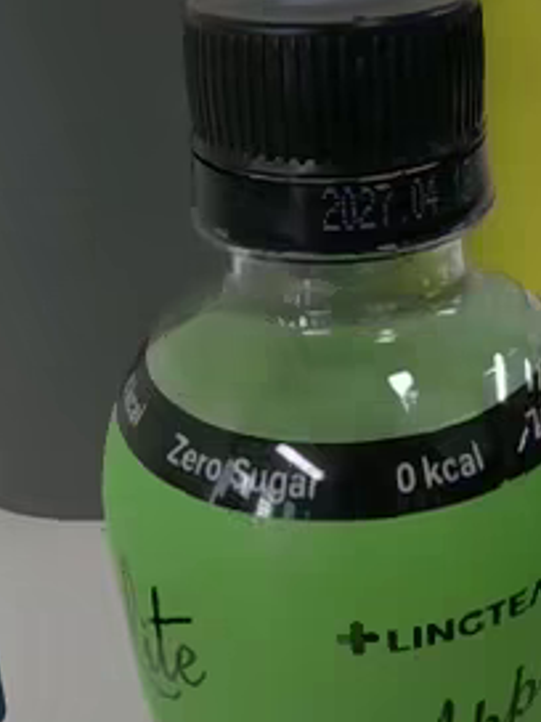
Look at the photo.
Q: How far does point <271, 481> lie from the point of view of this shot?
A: 10.4 centimeters
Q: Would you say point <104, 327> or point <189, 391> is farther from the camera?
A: point <104, 327>
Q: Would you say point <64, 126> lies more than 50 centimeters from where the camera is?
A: no
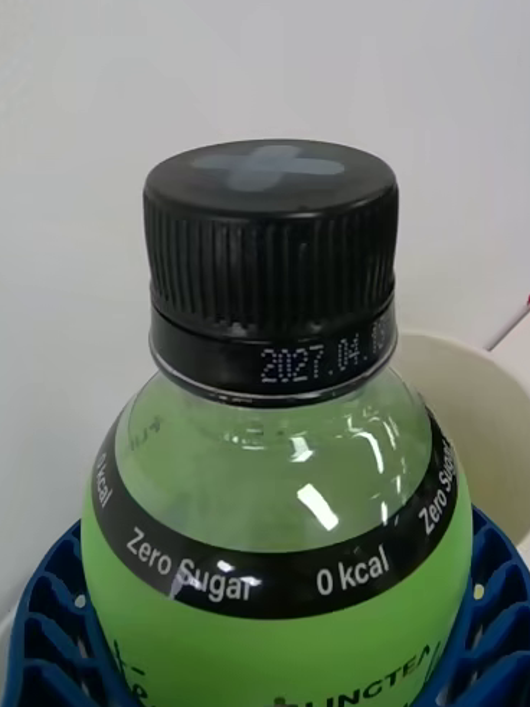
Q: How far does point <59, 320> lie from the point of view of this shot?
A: 29.3 centimeters
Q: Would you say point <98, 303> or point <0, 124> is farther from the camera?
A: point <98, 303>
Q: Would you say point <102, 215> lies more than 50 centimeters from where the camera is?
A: no
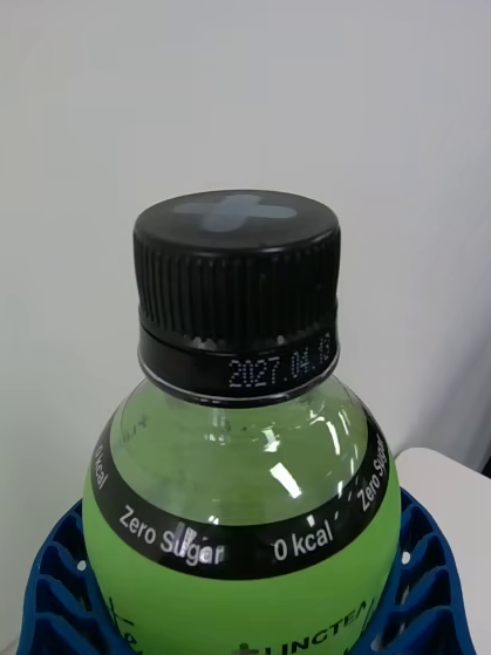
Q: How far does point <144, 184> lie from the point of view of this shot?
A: 18.3 centimeters
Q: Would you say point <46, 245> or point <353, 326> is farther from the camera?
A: point <353, 326>
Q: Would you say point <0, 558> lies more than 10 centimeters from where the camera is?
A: yes
